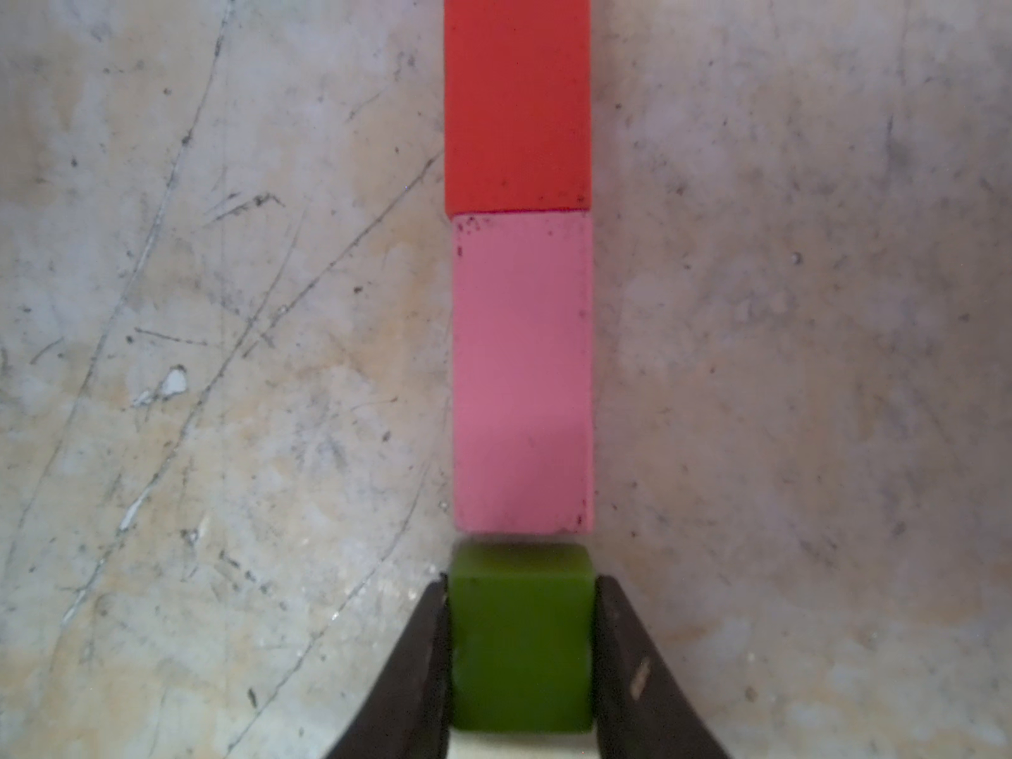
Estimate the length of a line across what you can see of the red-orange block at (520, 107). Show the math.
Physical size ≈ 2.9 cm
Opposite edges: (444, 108), (590, 107)
Apparent size = √((590 - 444)² + (108 - 107)²) = 146 px
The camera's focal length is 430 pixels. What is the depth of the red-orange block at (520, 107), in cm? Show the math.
Distance from the camera = focal length × physical size / apparent size = 430 × 2.9 / 146 = 8.5 cm
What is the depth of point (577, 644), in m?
0.086
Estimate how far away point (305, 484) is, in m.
0.104
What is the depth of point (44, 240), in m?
0.108
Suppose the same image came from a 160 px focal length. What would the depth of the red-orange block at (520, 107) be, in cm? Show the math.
Distance from the camera = focal length × physical size / apparent size = 160 × 2.9 / 146 = 3.2 cm
